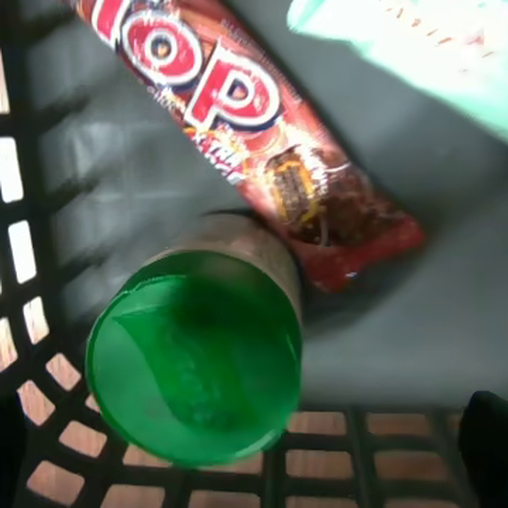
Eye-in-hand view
In reality, the green lid is 0.063 m wide.
Of the green lid and the mint-green packet, the camera is farther from the mint-green packet.
